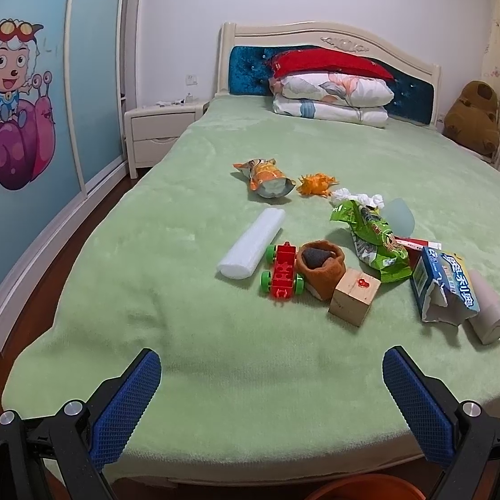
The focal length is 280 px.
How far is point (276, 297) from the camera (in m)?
0.262
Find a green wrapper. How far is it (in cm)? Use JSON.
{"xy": [376, 240], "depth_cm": 30.2}
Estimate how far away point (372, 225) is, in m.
0.303
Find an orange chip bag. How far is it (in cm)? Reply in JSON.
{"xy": [266, 179], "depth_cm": 40.0}
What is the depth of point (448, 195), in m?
0.592
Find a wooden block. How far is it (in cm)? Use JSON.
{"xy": [354, 296], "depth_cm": 23.4}
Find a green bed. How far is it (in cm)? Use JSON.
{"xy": [190, 343], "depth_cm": 22.8}
